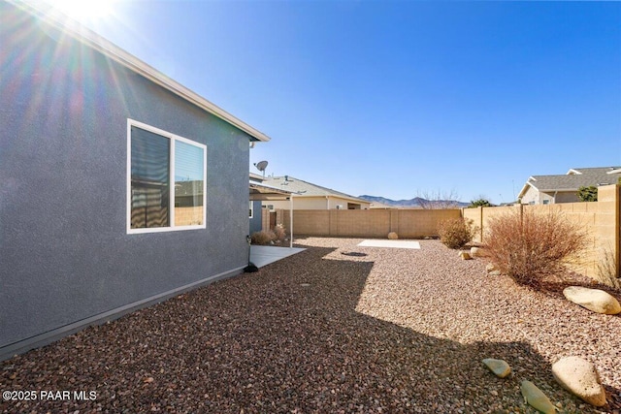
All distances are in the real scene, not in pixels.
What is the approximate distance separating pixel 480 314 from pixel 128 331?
5.55 m

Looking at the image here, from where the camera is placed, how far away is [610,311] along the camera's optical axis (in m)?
3.99

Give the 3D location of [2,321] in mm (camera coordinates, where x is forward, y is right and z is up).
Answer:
(2814, -3472, -1290)

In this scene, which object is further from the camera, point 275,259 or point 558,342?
point 275,259

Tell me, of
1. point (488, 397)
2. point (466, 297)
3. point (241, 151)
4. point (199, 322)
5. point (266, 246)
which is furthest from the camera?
point (266, 246)

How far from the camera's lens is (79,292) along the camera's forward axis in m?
3.50

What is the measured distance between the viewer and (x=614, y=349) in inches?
120

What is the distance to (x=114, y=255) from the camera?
3.93 metres

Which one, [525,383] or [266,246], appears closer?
[525,383]

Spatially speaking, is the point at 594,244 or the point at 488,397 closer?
the point at 488,397

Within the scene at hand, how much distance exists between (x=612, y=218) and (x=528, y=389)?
211 inches

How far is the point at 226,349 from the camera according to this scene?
3.11m

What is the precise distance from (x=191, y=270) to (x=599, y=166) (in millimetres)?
36575

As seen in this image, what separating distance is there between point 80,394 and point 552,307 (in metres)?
6.74

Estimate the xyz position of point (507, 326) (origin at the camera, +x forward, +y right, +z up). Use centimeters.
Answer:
(381, 301, -182)

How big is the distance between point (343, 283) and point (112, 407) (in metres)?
4.75

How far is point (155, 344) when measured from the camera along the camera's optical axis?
10.6 ft

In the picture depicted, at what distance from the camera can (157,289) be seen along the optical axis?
15.3 feet

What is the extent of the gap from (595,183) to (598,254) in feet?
76.1

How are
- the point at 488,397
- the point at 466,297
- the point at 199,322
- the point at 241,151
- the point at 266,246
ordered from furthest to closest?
the point at 266,246 → the point at 241,151 → the point at 466,297 → the point at 199,322 → the point at 488,397

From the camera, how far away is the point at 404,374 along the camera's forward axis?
8.70 ft

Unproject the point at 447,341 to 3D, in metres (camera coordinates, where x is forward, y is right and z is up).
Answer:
(3.39, 1.87, -1.83)

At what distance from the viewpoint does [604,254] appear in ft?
17.6
